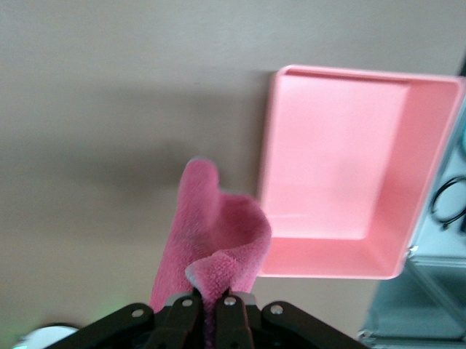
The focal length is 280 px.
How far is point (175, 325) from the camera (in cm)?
10.0
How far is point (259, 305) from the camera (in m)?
0.612
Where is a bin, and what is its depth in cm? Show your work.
Pixel: (338, 171)
Edge pixels: (351, 277), (367, 71)
Span in the image = √((367 − 351)² + (277 − 71)²) = 207 px
Actual span ≈ 33.3 cm
Distance = focal length × actual span / span in the image = 280 × 33.3 / 207 = 45.0 cm
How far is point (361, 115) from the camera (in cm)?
46.1
